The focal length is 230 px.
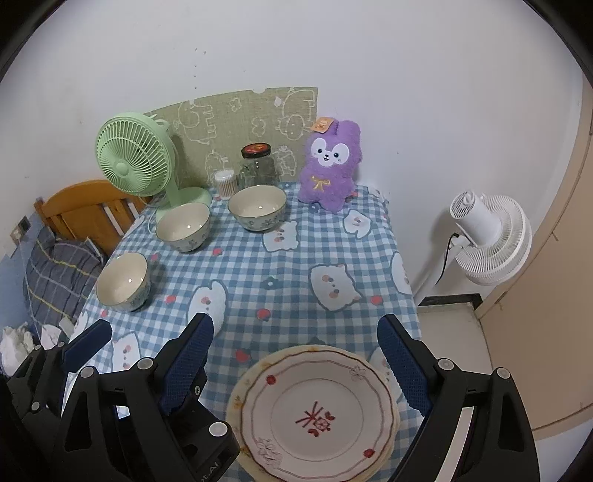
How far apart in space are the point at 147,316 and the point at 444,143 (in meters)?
0.83

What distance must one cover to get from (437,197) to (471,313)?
933 mm

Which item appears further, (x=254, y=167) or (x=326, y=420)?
(x=254, y=167)

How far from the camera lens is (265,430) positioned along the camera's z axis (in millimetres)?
213

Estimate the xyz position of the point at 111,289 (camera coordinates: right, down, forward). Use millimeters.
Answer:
(-365, 68, 342)

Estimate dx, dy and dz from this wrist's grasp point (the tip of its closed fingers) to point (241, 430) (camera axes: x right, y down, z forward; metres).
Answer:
(-0.063, 0.168, 0.074)

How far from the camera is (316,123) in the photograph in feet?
1.58

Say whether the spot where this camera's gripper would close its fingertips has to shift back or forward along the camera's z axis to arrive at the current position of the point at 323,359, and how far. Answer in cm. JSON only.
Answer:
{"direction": "forward", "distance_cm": 13.4}

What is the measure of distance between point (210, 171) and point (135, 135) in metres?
0.30

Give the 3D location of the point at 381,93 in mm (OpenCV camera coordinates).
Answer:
(211, -391, 424)

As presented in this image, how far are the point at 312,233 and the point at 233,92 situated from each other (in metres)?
0.40

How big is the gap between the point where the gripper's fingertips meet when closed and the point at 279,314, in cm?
24.5

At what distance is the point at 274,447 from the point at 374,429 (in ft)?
0.40

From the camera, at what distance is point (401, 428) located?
0.735 ft

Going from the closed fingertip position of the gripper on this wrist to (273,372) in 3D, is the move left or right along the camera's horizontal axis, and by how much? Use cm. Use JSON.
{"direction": "left", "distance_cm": 2.8}

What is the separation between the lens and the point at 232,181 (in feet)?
1.85

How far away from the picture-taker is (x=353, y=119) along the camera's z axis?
0.48m

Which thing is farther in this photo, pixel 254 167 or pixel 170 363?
pixel 254 167

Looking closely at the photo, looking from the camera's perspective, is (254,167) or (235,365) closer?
(235,365)

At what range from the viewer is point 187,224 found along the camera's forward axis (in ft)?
1.56

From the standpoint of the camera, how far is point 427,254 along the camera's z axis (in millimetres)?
823

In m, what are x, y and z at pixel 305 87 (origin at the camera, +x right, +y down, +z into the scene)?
(0.024, -0.394, 0.432)

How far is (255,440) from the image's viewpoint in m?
0.20

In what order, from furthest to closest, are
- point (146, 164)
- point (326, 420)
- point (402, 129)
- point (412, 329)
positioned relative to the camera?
1. point (402, 129)
2. point (146, 164)
3. point (412, 329)
4. point (326, 420)

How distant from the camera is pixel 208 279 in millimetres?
416

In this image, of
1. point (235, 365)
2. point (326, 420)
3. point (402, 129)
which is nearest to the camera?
point (326, 420)

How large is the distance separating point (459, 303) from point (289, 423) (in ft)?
4.45
